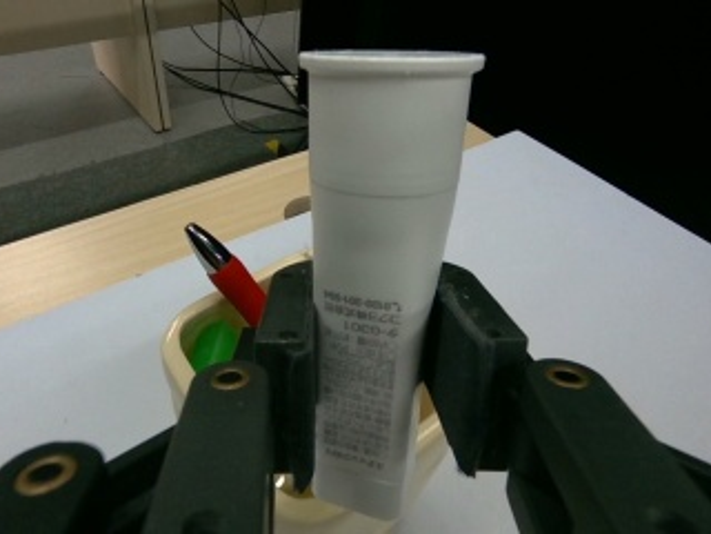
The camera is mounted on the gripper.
**Question:** Tell me how far into the scene the spot at column 494, row 270 sits, measured from the camera. No need to be exact. Reply in plain English.
**Answer:** Somewhere near 36 cm.

**Question:** Tell me how far into the scene the spot at column 261, row 250 sits, measured from the camera. No need to be exact. Reply in plain English.
**Answer:** Somewhere near 34 cm.

**Question:** Tell me how far into the scene the spot at column 354, row 228 sits, measured from the camera. No need to be exact. Reply in plain English.
**Answer:** Somewhere near 8 cm.

